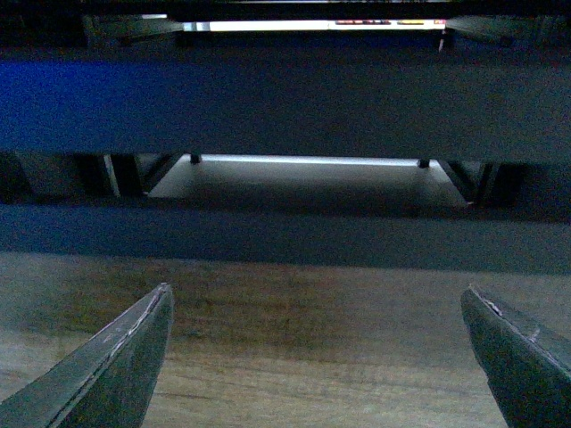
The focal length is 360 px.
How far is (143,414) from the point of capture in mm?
85

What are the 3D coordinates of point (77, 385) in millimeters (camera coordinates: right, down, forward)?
(-37, 30, 63)

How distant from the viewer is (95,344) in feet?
0.24

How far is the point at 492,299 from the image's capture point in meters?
0.09

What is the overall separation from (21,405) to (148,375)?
0.096 ft

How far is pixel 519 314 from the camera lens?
8.3cm

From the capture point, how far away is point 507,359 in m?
0.08

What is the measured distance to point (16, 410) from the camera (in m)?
0.06

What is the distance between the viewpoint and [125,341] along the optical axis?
0.246 feet

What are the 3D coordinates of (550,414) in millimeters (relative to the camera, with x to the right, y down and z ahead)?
(54, 40, 71)

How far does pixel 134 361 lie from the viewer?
0.08 m

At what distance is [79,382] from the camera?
6.4 centimetres

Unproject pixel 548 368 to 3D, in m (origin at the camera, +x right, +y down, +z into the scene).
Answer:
(0.053, 0.030, 0.071)
